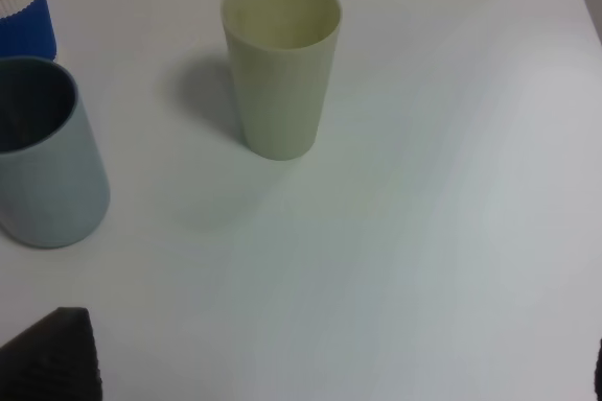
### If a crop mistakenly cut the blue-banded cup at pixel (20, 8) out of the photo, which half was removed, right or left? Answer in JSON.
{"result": "left"}

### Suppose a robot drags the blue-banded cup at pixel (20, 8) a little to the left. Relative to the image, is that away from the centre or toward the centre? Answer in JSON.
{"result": "away from the centre"}

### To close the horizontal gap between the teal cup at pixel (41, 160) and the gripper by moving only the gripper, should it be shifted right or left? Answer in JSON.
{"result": "left"}

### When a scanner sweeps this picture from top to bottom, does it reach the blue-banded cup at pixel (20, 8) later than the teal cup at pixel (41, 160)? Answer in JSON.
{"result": "no"}

